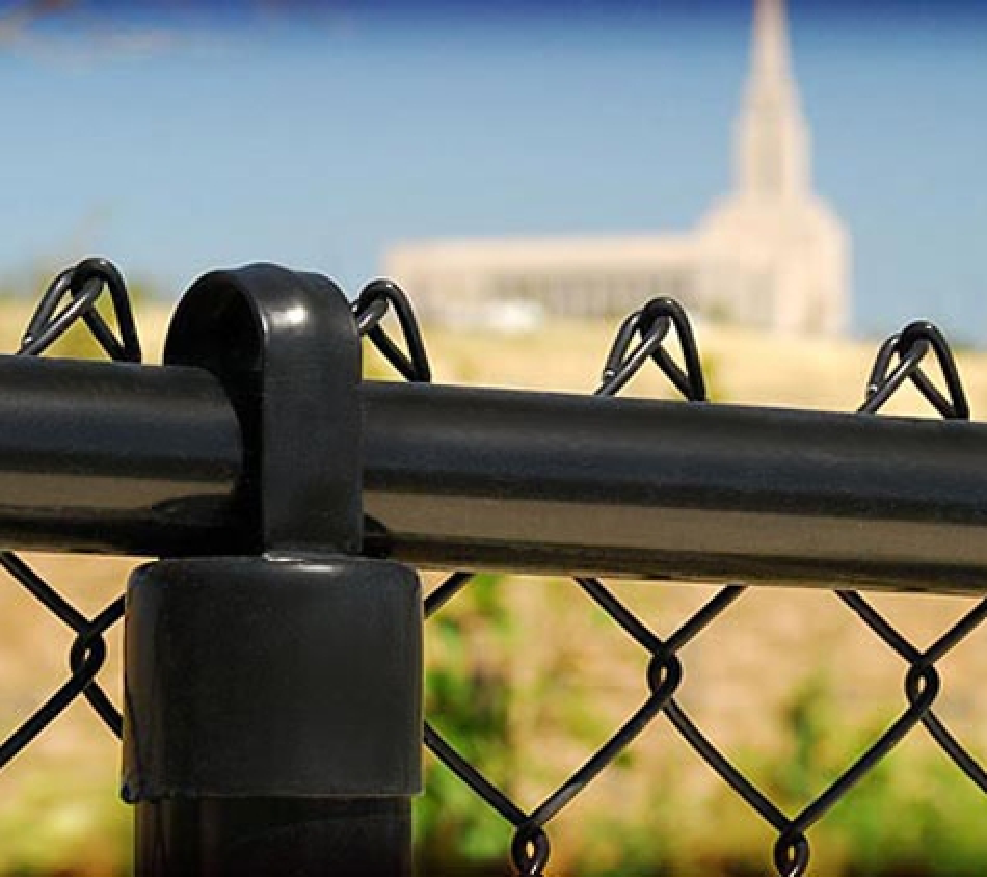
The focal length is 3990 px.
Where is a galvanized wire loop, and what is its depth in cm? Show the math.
Location: (84, 306)
Edges: (32, 316), (131, 308)
Size in the image = √((131 - 32)² + (316 - 308)²) = 99 px
Actual size ≈ 2.7 cm
Distance = focal length × actual size / size in the image = 3990 × 2.7 / 99 = 108.8 cm
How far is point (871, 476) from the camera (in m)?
1.114
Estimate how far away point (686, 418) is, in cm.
109.1
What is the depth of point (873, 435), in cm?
112.3
